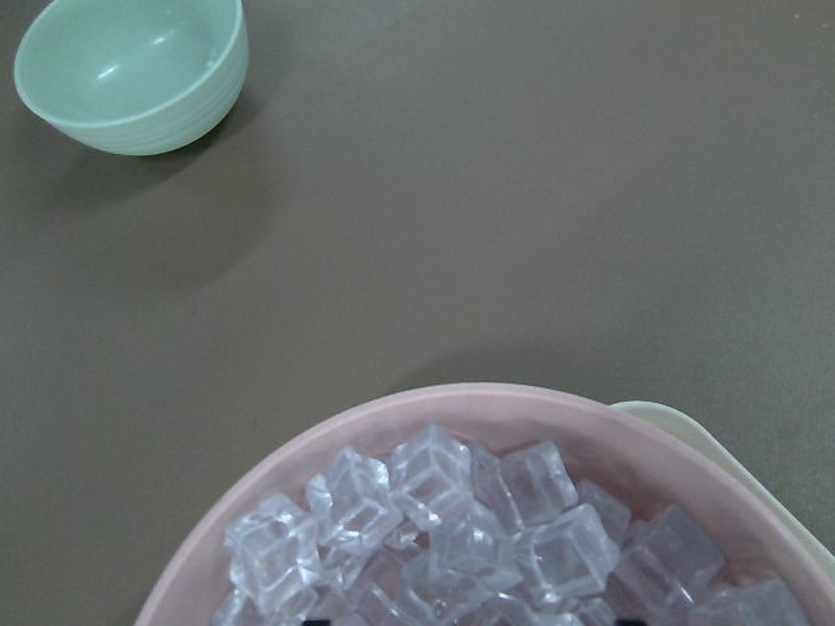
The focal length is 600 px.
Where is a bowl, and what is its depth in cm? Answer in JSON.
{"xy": [135, 77], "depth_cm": 39.5}
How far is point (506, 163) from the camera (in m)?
0.341
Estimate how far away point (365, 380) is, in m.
0.296
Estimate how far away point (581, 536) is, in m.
0.187
